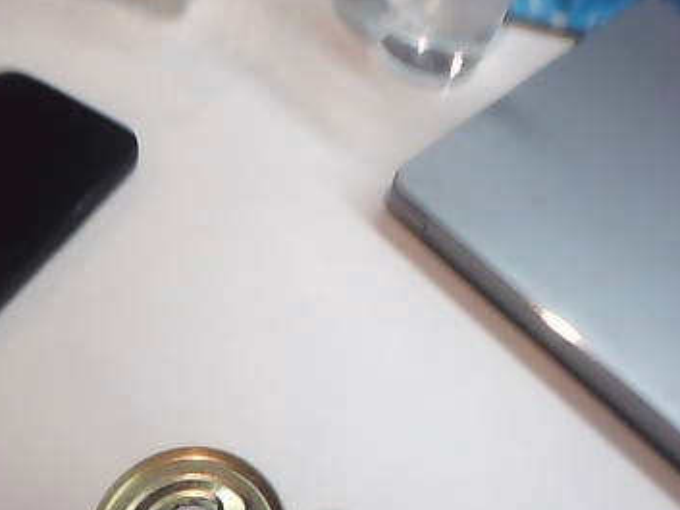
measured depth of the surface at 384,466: 0.336m.
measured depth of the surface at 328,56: 0.456m.
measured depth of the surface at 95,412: 0.329m.
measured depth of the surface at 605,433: 0.359m.
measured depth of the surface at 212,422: 0.335m.
